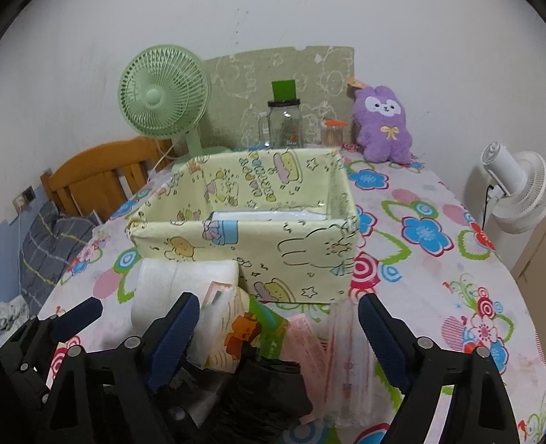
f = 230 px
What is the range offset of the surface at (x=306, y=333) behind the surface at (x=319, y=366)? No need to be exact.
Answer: 1in
